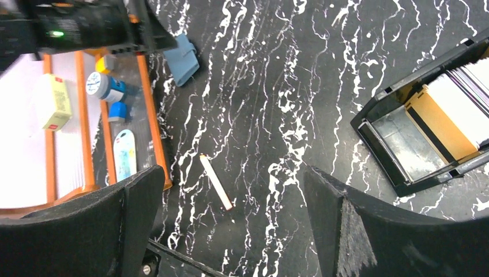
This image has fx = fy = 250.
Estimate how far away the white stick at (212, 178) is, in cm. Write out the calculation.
Real size ≈ 12.2 cm
Edge pixels: (201, 155), (229, 209)
Size in the image = sqrt((229 - 201)^2 + (209 - 155)^2) = 61 px
Depth = focal length * real size / size in the image = 250 * 12.2 / 61 = 50.0 cm
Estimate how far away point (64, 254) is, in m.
0.066
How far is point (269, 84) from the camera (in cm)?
47.1
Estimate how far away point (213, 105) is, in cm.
52.8
